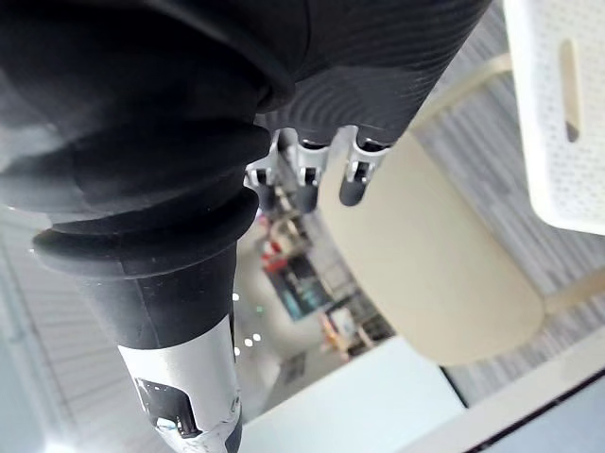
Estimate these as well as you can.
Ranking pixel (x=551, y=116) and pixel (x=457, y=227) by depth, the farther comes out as pixel (x=457, y=227).
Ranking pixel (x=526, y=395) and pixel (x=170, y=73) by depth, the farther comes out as pixel (x=526, y=395).
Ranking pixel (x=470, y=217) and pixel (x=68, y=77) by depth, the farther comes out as pixel (x=470, y=217).
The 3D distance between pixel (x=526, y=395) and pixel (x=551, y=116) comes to 42.0 cm.
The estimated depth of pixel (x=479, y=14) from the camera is 6.1 cm.
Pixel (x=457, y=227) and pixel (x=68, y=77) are 50.0 cm apart.
